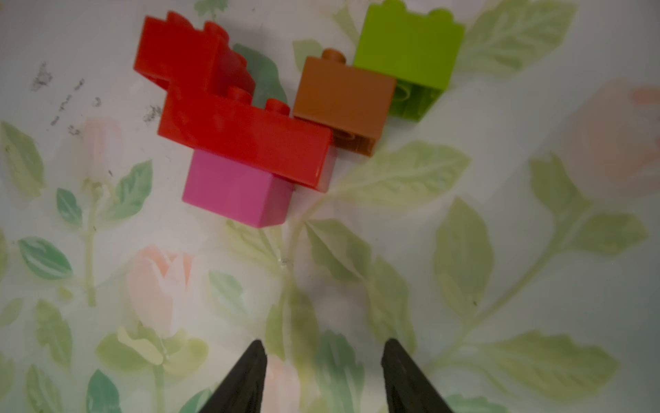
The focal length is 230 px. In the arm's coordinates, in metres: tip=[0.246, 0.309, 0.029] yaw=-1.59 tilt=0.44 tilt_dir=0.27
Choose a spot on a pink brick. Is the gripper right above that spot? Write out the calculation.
Pink brick: pixel (230, 188)
Where the gripper would land: (330, 324)
Error right in the image ≈ -0.035 m
Error up in the image ≈ 0.059 m
Image right, in the arm's axes = (cos(yaw), sin(yaw)) = (cos(-1.59), sin(-1.59)) = (-0.019, -1.000)
Image up, in the arm's axes = (-sin(yaw), cos(yaw)) = (1.000, -0.019)
Move = error right · image right + error up · image up = -0.035 · (-0.019, -1.000) + 0.059 · (1.000, -0.019) = (0.060, 0.034) m
Target = tip + move = (0.246, 0.309) + (0.060, 0.034) = (0.306, 0.343) m
Distance to move = √(0.060² + 0.034²) = 0.069 m
Lined up (within 0.02 m)? 0.069 ≥ 0.02, so no
